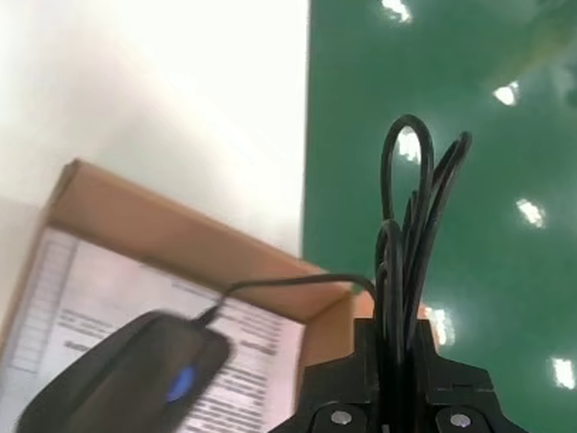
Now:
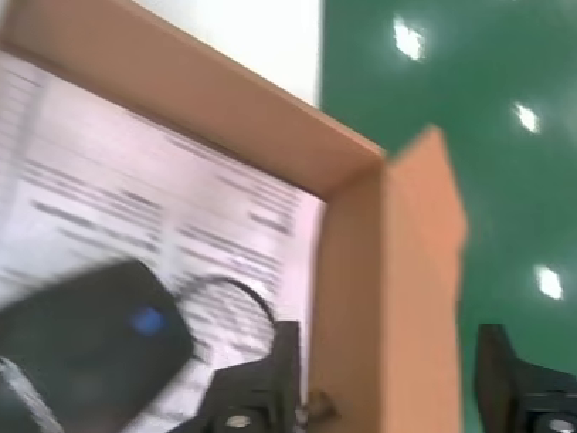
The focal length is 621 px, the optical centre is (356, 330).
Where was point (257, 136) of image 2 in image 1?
[246, 278]
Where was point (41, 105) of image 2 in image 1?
[75, 266]
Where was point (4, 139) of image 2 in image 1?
[46, 294]
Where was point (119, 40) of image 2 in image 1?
[136, 216]
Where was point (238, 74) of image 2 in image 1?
[228, 235]
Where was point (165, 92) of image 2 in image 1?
[171, 250]
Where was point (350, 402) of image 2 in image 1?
out of view
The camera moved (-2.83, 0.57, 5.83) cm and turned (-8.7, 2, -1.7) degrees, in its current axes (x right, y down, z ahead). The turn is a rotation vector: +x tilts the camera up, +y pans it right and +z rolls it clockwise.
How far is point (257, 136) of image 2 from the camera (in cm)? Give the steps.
Match in image 1: (246, 278)
Lens distortion: small
Corrected for the turn = (246, 278) rotated by (8.7, -2, 1.7) degrees = (223, 177)
Shift in y = 177 - 136 = 41 px
Pixels from centre = 177 - 330 = -153 px
Depth = (focal length * move down - pixels from centre * move ahead) / shift = (621 * 0.57 - (-153) * 5.83) / 41 = (353.97 - (-891.99)) / 41 = 1245.96 / 41 = 30.4 cm
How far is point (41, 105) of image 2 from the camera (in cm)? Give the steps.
Match in image 1: (75, 266)
Lens distortion: small
Corrected for the turn = (75, 266) rotated by (8.7, -2, 1.7) degrees = (43, 157)
Shift in y = 157 - 105 = 52 px
Pixels from centre = 157 - 330 = -173 px
Depth = (focal length * move down - pixels from centre * move ahead) / shift = (621 * 0.57 - (-173) * 5.83) / 52 = (353.97 - (-1008.59)) / 52 = 1362.56 / 52 = 26.2 cm
